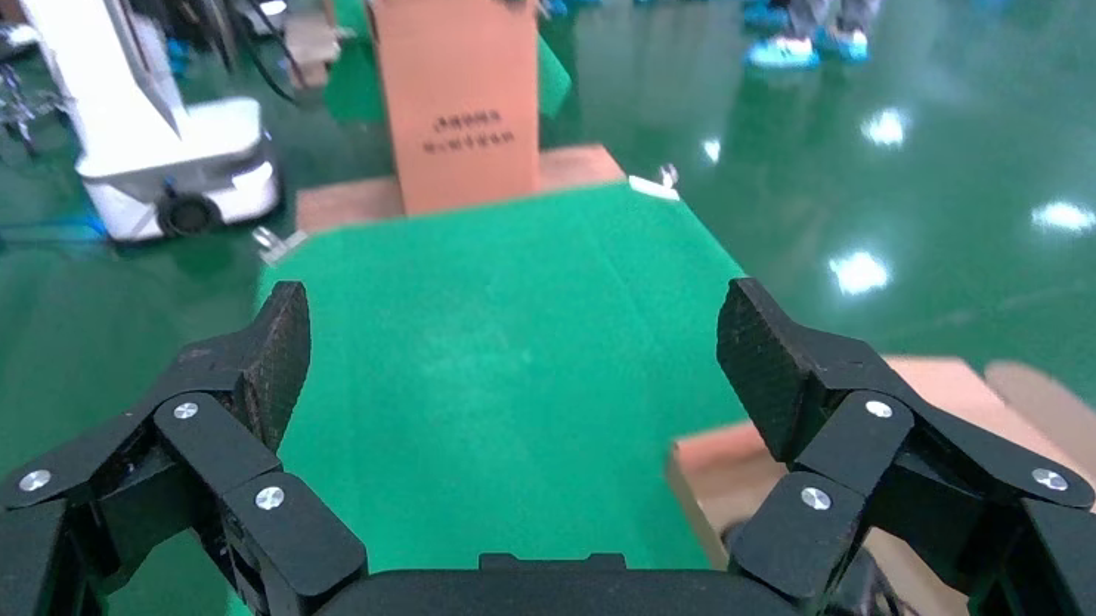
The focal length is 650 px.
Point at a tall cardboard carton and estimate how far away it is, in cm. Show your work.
Pixel: (460, 84)
Endpoints: (385, 92), (536, 67)
Size in pixels = √((536 - 385)² + (92 - 67)²) = 153 px
Real size ≈ 37.9 cm
Distance = focal length · real size / size in pixels = 650 · 37.9 / 153 = 161.0 cm
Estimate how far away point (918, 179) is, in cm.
199.8
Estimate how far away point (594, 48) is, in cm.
304.7
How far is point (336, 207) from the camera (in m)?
2.036
